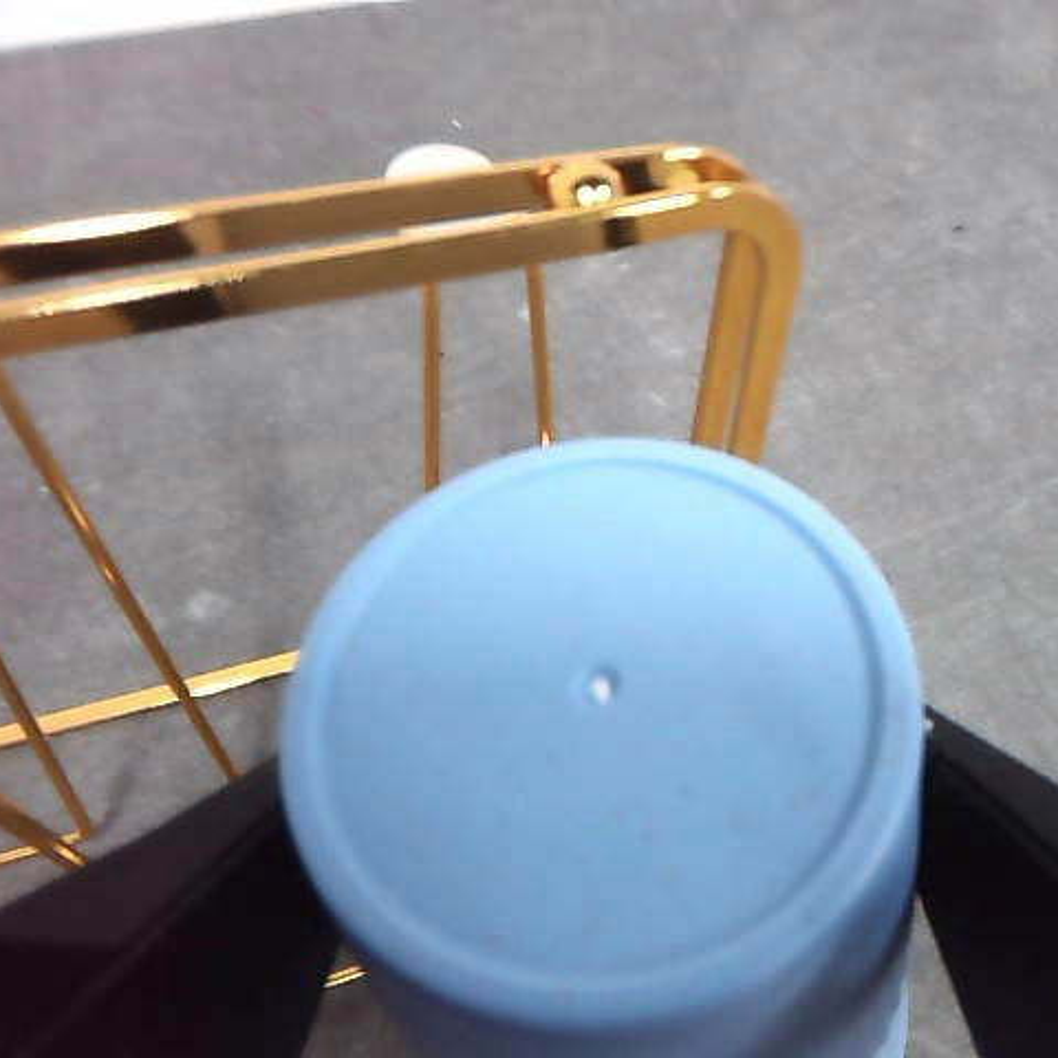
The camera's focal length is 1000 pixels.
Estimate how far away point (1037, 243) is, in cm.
43.4
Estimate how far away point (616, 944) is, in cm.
7.6
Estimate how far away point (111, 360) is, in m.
0.36
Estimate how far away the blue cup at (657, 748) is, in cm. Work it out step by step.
Physical size ≈ 5.5 cm
Edges: (283, 748), (920, 748)
Size in pixels = 920 − 283 = 637 px
Distance from the camera = focal length × physical size / size in pixels = 1000 × 5.5 / 637 = 8.6 cm
